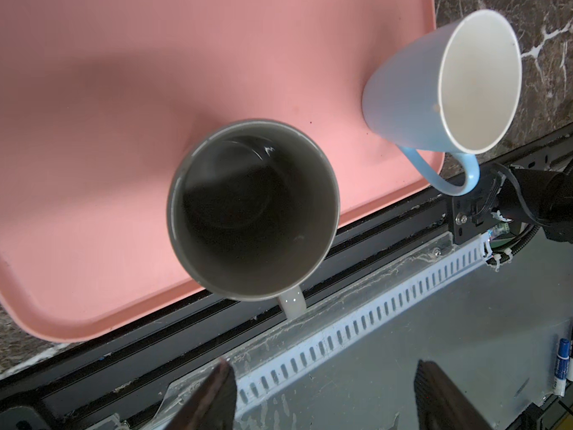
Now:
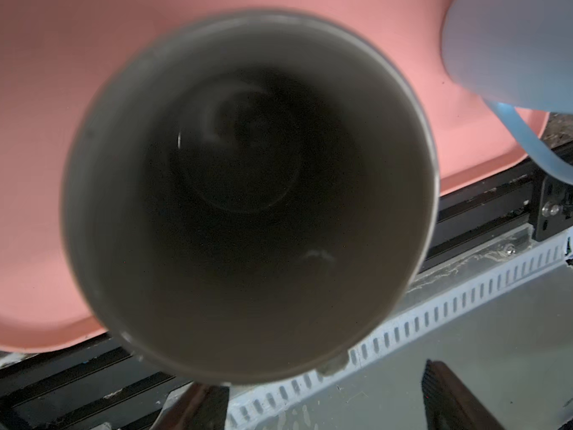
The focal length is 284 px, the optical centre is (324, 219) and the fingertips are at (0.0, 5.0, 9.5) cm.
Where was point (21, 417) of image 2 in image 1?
[47, 408]
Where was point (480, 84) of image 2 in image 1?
[387, 135]
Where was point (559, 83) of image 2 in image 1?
[418, 135]
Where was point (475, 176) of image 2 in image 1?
[395, 198]
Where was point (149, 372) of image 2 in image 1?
[152, 367]
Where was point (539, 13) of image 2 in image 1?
[404, 97]
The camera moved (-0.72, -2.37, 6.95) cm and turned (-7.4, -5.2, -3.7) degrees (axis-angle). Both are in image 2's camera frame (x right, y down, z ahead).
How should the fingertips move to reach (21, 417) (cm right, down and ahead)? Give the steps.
Same point in image 1: (47, 408)
Lens distortion: small
Corrected for the turn = (47, 408) rotated by (7.4, 5.2, 3.7) degrees = (100, 333)
Shift in y = 333 − 417 = -84 px
Pixels from centre = 333 − 219 = 114 px
Depth = (focal length × move down − pixels from centre × move ahead) / shift = (284 × (-2.37) − 114 × 6.95) / (-84) = (-673.08 − 792.3) / (-84) = -1465.38 / (-84) = 17.4 cm
Right of the camera ≈ -18.6 cm
Down from the camera ≈ 11.4 cm
From the fingertips = (right, down, depth) − fingertips = (-18.6, 11.4, 17.4) − (0.0, 5.0, 9.5) = (-18.6, 6.4, 7.9) cm
Is that point where the fingertips would close? no
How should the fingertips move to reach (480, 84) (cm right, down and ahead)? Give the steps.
Same point in image 1: (387, 135)
Lens distortion: small
Corrected for the turn = (387, 135) rotated by (7.4, 5.2, 3.7) degrees = (425, 96)
Shift in x = 425 − 480 = -55 px
Pixels from centre = 425 − 324 = 101 px
Depth = (focal length × move right − pixels from centre × move ahead) / shift = (284 × (-0.72) − 101 × 6.95) / (-55) = (-204.48 − 701.95) / (-55) = -906.43 / (-55) = 16.5 cm
Right of the camera ≈ 9.1 cm
Down from the camera ≈ -7.4 cm
From the fingertips = (right, down, depth) − fingertips = (9.1, -7.4, 16.5) − (0.0, 5.0, 9.5) = (9.1, -12.4, 7.0) cm
Is that point where the fingertips would close? no
